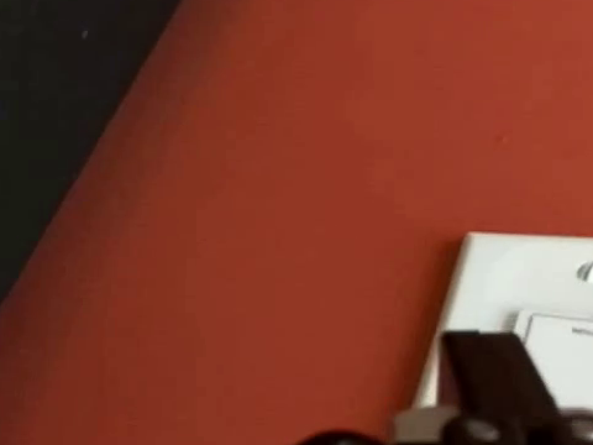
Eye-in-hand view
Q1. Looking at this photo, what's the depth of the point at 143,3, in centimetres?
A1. 35.5 cm

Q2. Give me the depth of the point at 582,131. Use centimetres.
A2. 27.4 cm

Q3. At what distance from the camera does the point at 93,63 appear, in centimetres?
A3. 32.9 cm

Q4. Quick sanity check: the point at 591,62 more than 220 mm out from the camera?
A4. yes

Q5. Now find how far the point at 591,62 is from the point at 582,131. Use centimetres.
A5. 2.8 cm

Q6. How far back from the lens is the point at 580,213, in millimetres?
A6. 257 mm

